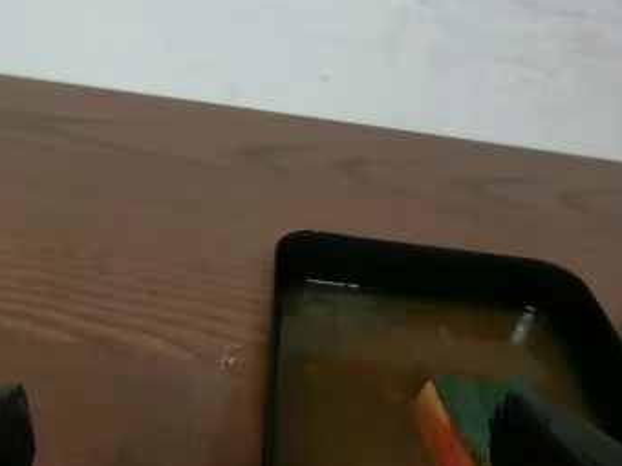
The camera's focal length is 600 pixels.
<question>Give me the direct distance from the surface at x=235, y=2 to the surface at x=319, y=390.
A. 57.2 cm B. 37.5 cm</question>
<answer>B.</answer>
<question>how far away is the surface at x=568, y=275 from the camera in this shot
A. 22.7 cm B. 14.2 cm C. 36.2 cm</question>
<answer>C.</answer>
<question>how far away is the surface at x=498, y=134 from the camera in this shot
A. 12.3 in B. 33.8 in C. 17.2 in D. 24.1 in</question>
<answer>D.</answer>
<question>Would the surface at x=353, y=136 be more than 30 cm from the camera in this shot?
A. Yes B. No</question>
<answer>A.</answer>
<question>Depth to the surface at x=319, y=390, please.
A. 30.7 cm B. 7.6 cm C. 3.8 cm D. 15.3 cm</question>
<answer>A.</answer>
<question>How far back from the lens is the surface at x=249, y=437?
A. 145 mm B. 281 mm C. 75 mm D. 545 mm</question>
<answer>B.</answer>
